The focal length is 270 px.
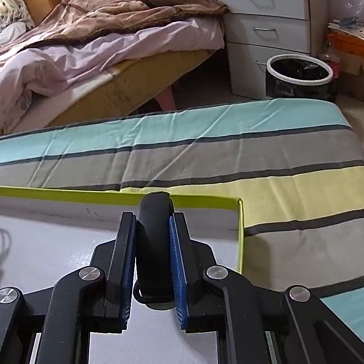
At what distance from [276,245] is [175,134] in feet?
0.506

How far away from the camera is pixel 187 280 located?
7.5 centimetres

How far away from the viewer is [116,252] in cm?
8.9

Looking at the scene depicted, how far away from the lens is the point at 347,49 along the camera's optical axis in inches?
35.61

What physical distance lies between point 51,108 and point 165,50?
1.448 feet

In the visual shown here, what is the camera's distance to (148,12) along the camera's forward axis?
91.1cm

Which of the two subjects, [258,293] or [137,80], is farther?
[137,80]

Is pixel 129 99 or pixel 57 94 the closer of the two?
pixel 57 94

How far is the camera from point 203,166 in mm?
238

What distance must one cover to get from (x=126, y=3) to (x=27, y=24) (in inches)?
68.48

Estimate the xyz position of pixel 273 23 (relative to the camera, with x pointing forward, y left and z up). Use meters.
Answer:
(0.861, -0.373, 0.588)

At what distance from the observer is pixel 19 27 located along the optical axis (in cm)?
188.9

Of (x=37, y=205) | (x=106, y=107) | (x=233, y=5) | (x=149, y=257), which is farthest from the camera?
(x=233, y=5)

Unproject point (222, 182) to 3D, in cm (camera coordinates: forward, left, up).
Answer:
(22.2, -3.4, 0.0)

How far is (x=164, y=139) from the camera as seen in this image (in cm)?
27.2

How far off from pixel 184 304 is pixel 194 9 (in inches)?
42.57

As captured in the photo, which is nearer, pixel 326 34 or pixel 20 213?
pixel 20 213

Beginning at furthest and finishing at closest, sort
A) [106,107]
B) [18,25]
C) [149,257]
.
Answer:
[18,25]
[106,107]
[149,257]

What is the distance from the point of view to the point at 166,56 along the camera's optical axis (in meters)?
0.884

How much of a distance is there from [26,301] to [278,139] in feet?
0.773

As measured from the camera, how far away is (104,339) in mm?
146

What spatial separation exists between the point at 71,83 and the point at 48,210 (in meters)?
0.632

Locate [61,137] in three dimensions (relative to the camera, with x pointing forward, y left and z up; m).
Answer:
(0.311, 0.151, 0.055)
